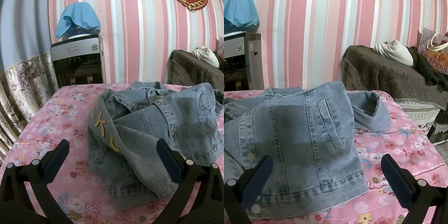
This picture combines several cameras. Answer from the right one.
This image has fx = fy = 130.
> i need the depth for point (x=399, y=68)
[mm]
Approximately 634 mm
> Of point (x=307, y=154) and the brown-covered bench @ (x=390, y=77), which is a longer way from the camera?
The brown-covered bench @ (x=390, y=77)
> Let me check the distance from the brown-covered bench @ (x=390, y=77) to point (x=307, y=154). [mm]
Approximately 549 mm
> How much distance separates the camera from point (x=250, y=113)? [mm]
Approximately 236 mm
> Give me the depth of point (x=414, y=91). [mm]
Approximately 655 mm
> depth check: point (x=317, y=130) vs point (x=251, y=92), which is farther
Point (x=251, y=92)
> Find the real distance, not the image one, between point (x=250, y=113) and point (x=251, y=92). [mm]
Approximately 371 mm
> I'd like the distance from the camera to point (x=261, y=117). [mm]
Approximately 243 mm
